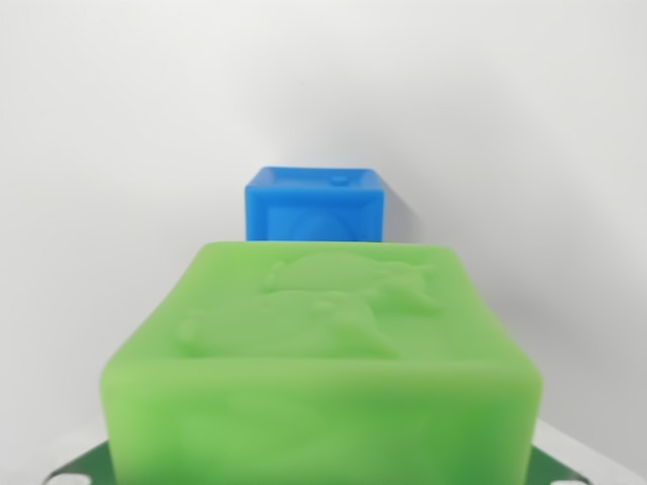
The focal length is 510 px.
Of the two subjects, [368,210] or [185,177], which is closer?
[368,210]

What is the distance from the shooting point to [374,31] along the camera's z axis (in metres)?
0.233

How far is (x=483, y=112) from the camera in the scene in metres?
0.243

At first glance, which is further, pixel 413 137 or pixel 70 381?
pixel 70 381

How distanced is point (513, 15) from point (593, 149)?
0.074 m

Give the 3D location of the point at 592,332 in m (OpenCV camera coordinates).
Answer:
(0.138, 0.047, 0.273)

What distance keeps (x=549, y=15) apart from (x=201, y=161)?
0.173 m

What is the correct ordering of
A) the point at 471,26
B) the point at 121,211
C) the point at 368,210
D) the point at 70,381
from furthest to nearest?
the point at 70,381 → the point at 121,211 → the point at 471,26 → the point at 368,210

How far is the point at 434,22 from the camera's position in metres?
0.232

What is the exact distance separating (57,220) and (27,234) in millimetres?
17

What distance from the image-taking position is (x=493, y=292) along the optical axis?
26.7cm

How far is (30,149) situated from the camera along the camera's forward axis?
0.246m

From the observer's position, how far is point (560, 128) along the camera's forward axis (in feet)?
0.803

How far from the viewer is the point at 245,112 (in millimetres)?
242

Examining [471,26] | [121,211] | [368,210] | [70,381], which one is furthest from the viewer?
[70,381]

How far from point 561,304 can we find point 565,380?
45mm

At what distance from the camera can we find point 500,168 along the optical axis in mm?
250

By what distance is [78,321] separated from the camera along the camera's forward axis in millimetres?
270

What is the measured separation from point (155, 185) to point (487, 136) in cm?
16.3

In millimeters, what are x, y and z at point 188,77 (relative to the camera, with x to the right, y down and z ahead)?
(-66, -77, 238)

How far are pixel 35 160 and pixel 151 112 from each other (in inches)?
2.40

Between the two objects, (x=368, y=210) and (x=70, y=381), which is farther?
(x=70, y=381)

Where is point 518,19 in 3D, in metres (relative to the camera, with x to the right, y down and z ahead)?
(0.084, -0.101, 0.232)
